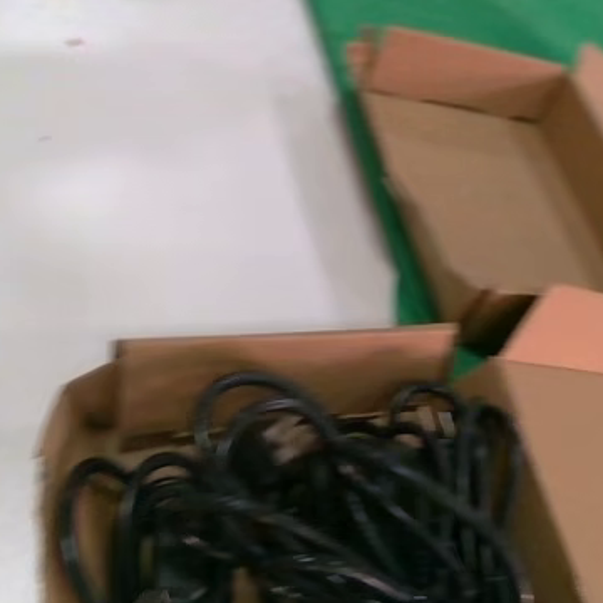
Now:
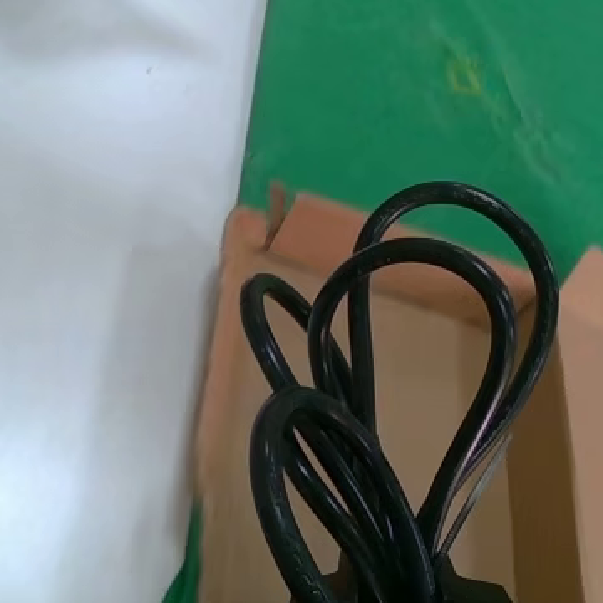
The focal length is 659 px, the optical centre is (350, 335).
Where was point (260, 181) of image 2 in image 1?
[338, 46]
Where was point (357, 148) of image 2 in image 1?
[391, 19]
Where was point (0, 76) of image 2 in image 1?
[138, 3]
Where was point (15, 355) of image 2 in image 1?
[236, 165]
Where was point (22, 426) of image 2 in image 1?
[261, 203]
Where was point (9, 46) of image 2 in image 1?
out of view
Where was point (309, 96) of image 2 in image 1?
out of view
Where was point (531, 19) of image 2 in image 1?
out of view
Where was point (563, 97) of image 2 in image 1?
out of view
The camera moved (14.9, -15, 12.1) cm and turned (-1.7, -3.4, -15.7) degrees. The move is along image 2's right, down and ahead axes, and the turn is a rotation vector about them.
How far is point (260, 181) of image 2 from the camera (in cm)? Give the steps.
In image 1: (338, 46)
Lens distortion: small
Without the rotation = (338, 46) rotated by (1.7, 3.4, 15.7) degrees = (460, 34)
Shift in x = 460 − 260 = 200 px
Pixels from centre = 460 − 350 = 110 px
Depth = (focal length × move right − pixels from centre × move ahead) ÷ shift = (659 × 14.9 − 110 × 12.1) ÷ 200 = (9819.1 − 1331) ÷ 200 = 8488.1 ÷ 200 = 42.4 cm
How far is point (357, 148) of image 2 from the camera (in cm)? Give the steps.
In image 1: (391, 19)
Lens distortion: small
Without the rotation = (391, 19) rotated by (1.7, 3.4, 15.7) degrees = (520, 21)
Shift in x = 520 − 357 = 163 px
Pixels from centre = 520 − 350 = 170 px
Depth = (focal length × move right − pixels from centre × move ahead) ÷ shift = (659 × 14.9 − 170 × 12.1) ÷ 163 = (9819.1 − 2057) ÷ 163 = 7762.1 ÷ 163 = 47.6 cm
